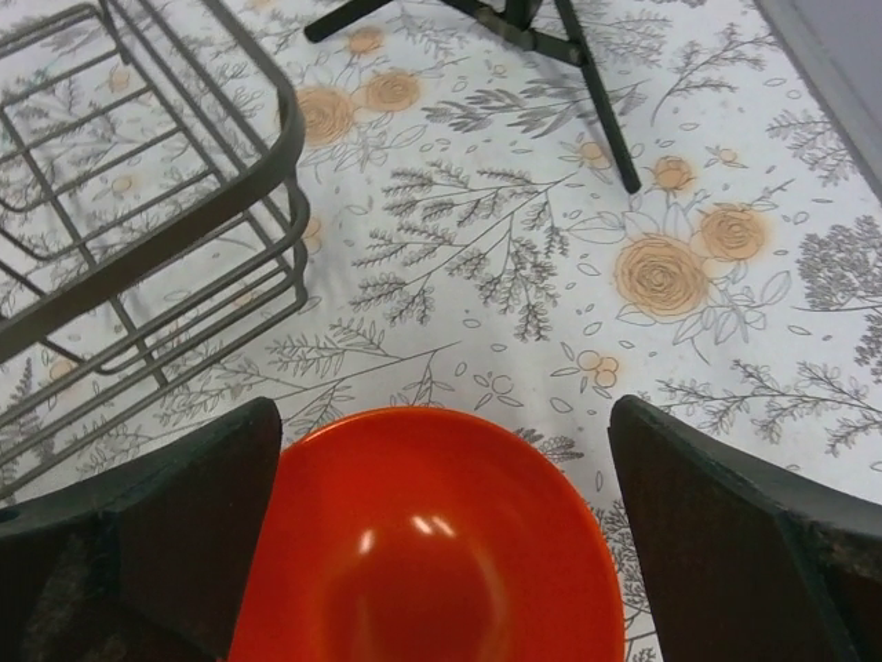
To center the gripper on the dish rack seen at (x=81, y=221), go left or right? left
Which side of the fingers is the tripod stand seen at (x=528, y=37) on, and how far over in mm? Use signs: + is left. -40
sideways move needed to align with the orange bowl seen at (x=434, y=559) in mm? Count left as positive. 3
How far ahead, along the approach direction, is the dish rack from the gripper fingers in mm? 133
Along the line the hand is pointing, how far ahead of the fingertips does the tripod stand lie in mm? 215
